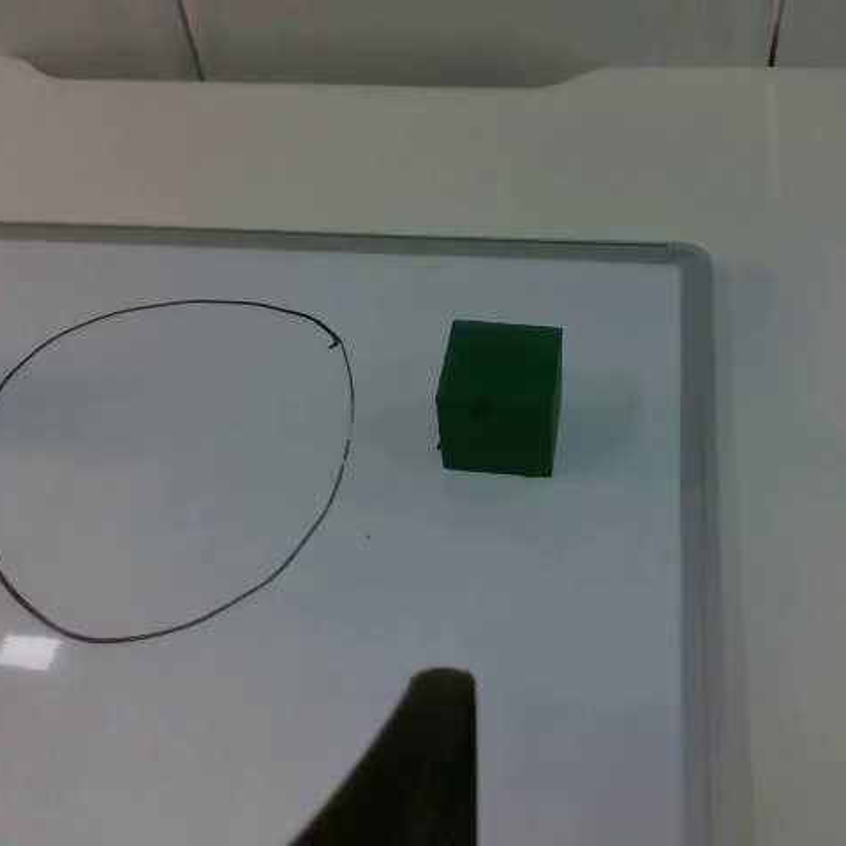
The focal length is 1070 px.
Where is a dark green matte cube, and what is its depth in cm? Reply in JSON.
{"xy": [499, 383], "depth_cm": 45.3}
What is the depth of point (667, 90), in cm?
70.3
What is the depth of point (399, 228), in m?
0.617
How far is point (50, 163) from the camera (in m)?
0.671
